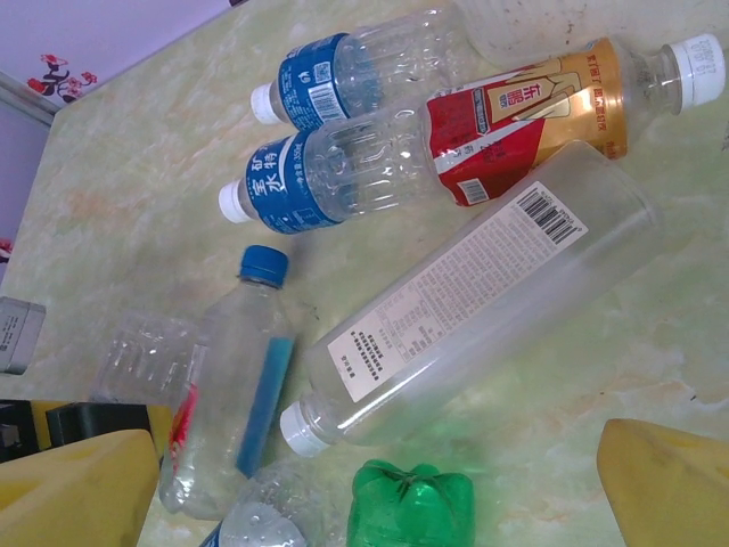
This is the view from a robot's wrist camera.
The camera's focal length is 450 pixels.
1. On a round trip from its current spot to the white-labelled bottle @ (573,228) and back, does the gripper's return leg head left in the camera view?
yes
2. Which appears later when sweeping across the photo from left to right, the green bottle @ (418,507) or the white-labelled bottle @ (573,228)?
the white-labelled bottle
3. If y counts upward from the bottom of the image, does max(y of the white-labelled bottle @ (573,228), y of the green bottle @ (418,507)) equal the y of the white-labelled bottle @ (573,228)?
yes
